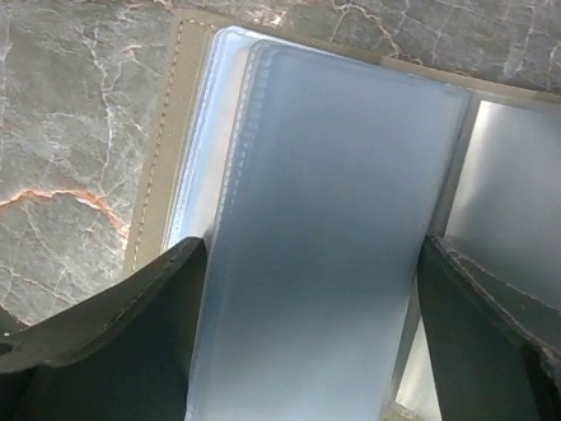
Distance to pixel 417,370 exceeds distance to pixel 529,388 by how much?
3.1 in
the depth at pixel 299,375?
5.5 in
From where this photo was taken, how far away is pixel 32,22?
6.5 in
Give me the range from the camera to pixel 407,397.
6.0 in
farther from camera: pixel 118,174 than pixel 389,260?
Yes
